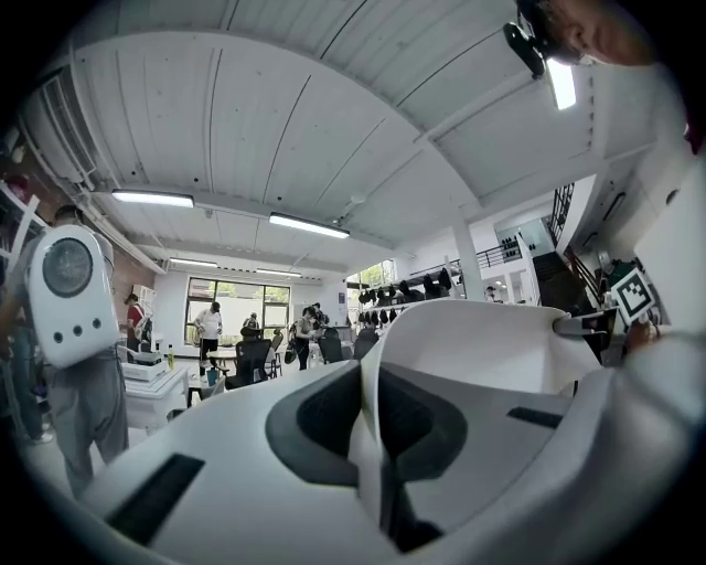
Find the distance between the point at (418,168) and the camera. [feet] Roughly is fine. Number only.
6
Find the depth of the point at (423,178). [feet] Roughly is fine. Number only.
6
What distance is the point at (501,193) from the camera at? [feet] Roughly is fine. Number only.
6
Depth of the point at (214,193) from the viewer? [feet] Roughly is fine. Number only.
6
How far away does the point at (246,177) sit from the point where this was shot? [feet] Roughly is fine. Number only.
5
Is the point at (357,142) out past 7 ft from the camera?
no
Work out how far the point at (212,189) is from the camera's viewpoint. [feet] Roughly is fine. Number only.
5
